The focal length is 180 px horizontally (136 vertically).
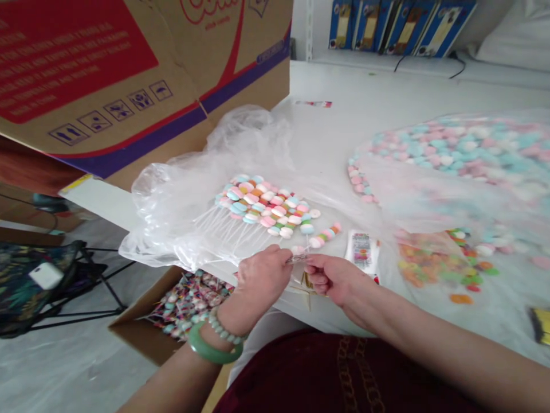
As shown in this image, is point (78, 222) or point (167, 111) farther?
point (78, 222)

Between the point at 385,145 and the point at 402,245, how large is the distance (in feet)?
1.002

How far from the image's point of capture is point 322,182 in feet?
1.336

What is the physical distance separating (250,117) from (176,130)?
9.21 inches

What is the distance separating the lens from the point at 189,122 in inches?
16.37

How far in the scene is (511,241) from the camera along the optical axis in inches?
11.59

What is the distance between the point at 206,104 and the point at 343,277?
0.518 m

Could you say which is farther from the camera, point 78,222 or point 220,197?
point 78,222

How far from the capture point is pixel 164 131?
0.386 m

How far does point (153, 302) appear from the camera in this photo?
63.6cm

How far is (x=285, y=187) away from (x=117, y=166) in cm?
31.1

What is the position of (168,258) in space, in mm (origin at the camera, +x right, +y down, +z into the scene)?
(-204, 135, 384)

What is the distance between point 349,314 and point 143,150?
0.497 m

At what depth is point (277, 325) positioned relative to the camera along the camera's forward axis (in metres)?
0.388

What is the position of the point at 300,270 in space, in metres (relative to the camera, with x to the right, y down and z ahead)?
(0.050, 0.155, 0.333)

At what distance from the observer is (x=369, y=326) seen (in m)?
0.206

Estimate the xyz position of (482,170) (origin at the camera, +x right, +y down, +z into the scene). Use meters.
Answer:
(0.392, -0.090, 0.305)

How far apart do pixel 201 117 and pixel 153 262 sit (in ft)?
1.335

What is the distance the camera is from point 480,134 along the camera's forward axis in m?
0.312

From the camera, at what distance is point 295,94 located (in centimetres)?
92.4
